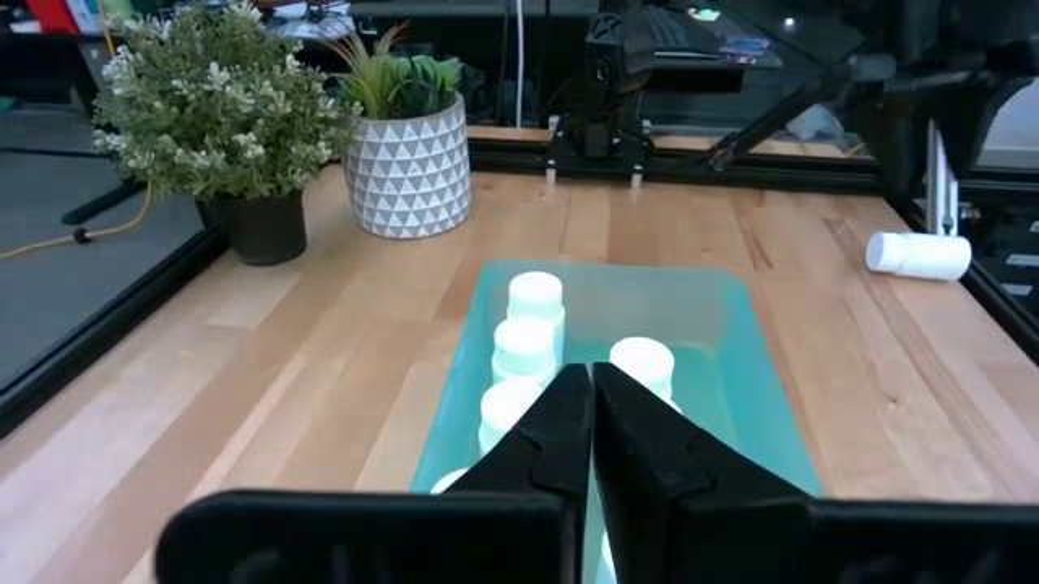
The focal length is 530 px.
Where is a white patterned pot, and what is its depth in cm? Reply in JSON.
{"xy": [406, 167], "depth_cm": 50.8}
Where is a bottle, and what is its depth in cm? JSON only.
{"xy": [906, 253], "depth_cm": 47.9}
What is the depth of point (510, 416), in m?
0.272
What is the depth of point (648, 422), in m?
0.077
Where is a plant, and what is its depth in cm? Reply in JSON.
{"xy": [224, 119], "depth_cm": 39.3}
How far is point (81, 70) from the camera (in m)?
2.569
